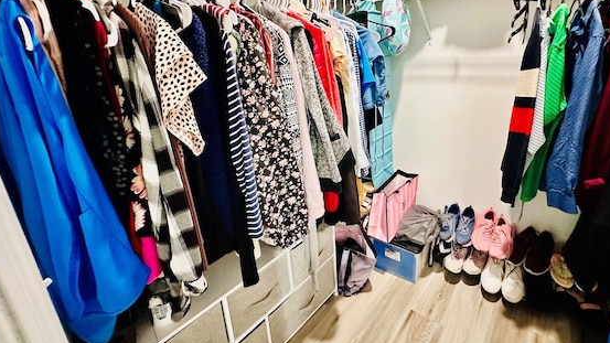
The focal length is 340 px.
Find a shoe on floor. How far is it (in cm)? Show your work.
Position in the image: (513, 283)
Opposite edges: (510, 261), (514, 302)
Apparent size = sqrt((514 - 510)**2 + (302 - 261)**2) = 41 px
Actual size ~ 17.1 cm
Distance = focal length * actual size / apparent size = 340 * 17.1 / 41 = 141.8 cm
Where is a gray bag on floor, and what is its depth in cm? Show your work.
Position in the image: (353, 258)
Opposite edges: (353, 225), (354, 293)
Apparent size = sqrt((354 - 353)**2 + (293 - 225)**2) = 68 px
Actual size ~ 31.9 cm
Distance = focal length * actual size / apparent size = 340 * 31.9 / 68 = 159.5 cm
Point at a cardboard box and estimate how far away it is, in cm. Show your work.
Position in the image: (402, 258)
Opposite edges: (374, 247), (427, 267)
Apparent size = sqrt((427 - 374)**2 + (267 - 247)**2) = 57 px
Actual size ~ 26.6 cm
Distance = focal length * actual size / apparent size = 340 * 26.6 / 57 = 158.7 cm
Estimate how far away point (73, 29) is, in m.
0.677
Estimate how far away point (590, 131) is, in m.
1.041
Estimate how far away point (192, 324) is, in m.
0.949
